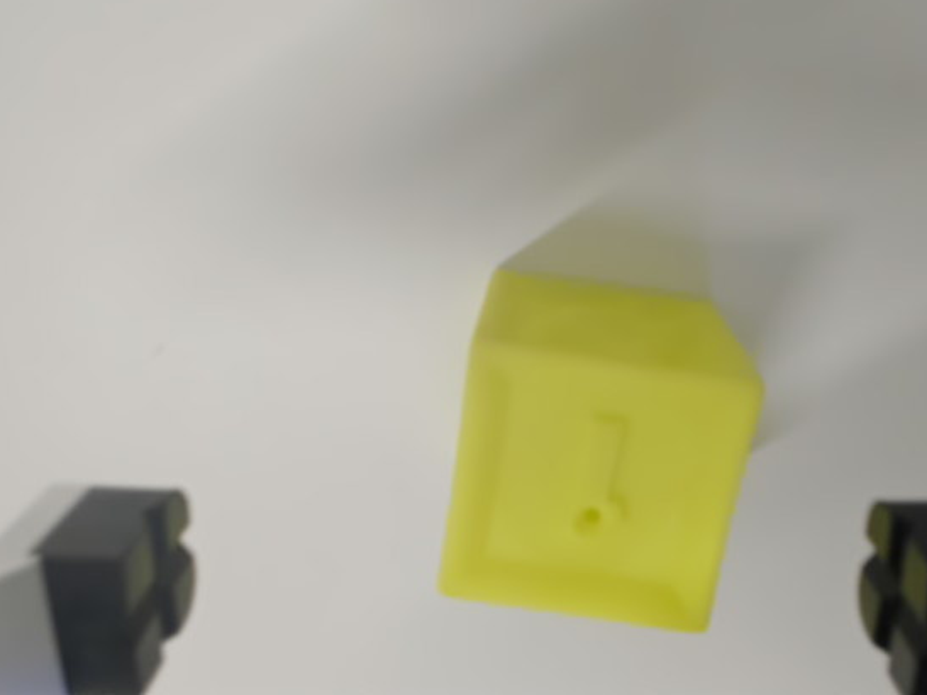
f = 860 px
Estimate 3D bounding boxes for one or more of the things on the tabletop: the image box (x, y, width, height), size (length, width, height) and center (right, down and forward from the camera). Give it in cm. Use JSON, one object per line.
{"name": "yellow cube", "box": [441, 271, 322, 360], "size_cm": [5.3, 5.3, 5.7], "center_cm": [2.7, 1.7, 18.8]}

